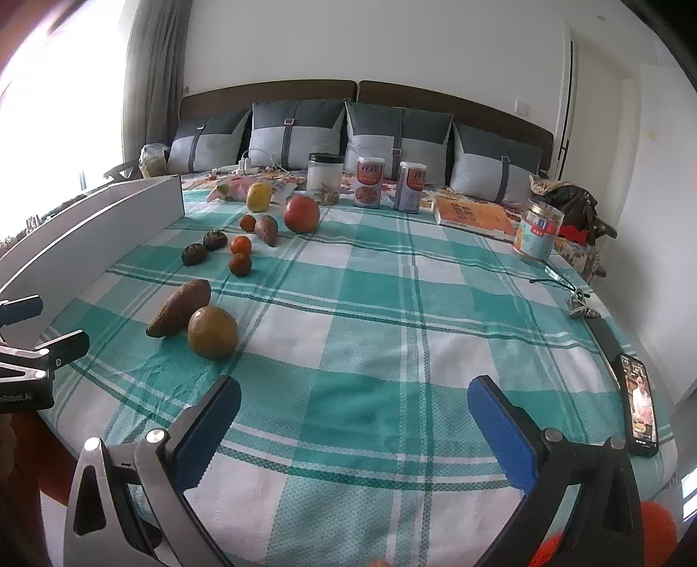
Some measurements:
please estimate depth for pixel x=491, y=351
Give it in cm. 26.3 cm
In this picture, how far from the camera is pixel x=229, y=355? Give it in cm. 22.9 cm
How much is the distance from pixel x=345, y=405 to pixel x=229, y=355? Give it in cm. 11.6 cm
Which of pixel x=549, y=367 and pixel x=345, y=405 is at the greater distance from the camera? Pixel x=549, y=367
